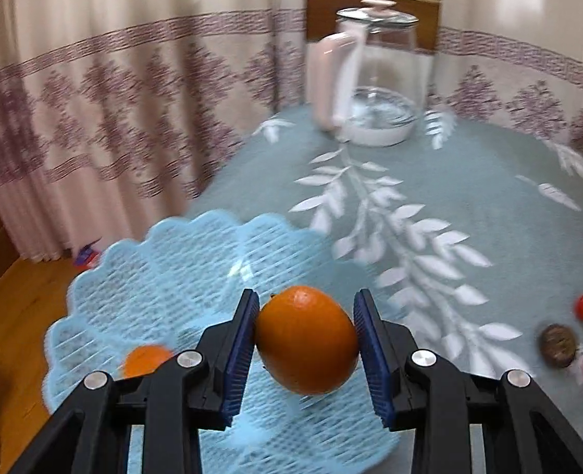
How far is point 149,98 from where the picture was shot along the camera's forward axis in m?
0.67

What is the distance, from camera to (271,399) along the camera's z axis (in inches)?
7.47

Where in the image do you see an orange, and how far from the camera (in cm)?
[307,338], 10.1 cm

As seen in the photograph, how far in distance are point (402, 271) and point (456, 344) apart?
8.3 cm

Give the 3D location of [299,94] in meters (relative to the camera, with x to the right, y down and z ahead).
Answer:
(0.016, -0.304, 0.639)

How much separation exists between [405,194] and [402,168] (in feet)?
0.19

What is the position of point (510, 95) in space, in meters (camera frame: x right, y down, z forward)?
(0.441, -0.281, 0.489)

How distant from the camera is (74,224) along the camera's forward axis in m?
1.06

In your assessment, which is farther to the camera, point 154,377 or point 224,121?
point 224,121

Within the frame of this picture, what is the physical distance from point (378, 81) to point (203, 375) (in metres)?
0.44

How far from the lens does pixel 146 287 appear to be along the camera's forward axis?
220 mm

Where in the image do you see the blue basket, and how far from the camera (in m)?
(109,309), 0.195 m

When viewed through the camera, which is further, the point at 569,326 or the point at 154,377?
the point at 569,326

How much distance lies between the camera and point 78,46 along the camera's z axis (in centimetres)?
61.6

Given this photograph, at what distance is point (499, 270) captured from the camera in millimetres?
263

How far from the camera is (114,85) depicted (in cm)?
60.8

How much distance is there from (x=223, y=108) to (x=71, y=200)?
0.78 meters

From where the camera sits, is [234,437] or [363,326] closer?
[363,326]

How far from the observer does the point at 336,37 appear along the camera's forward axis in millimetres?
328
